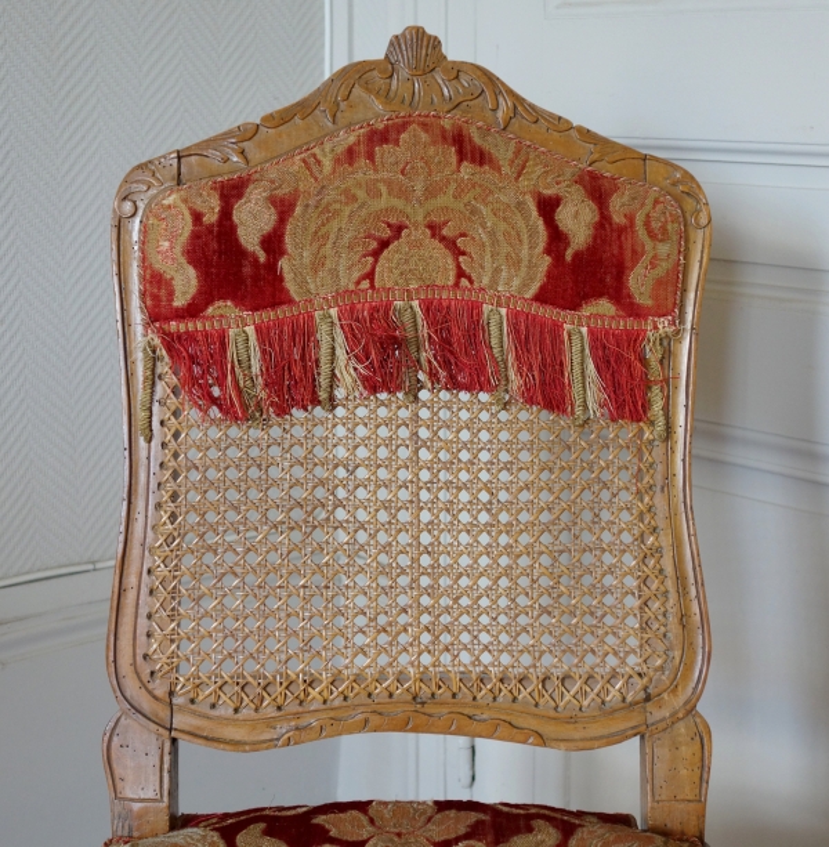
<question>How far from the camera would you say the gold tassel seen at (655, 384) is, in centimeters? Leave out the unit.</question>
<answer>122.7</answer>
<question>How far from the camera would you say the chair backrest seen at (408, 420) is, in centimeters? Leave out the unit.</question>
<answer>125.7</answer>
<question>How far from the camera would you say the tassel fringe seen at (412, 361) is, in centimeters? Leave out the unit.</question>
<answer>123.7</answer>
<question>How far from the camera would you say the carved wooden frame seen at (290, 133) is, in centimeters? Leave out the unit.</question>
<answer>119.6</answer>
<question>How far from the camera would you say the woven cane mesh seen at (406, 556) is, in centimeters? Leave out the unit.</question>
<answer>133.4</answer>
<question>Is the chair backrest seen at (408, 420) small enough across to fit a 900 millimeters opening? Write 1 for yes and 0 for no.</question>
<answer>1</answer>
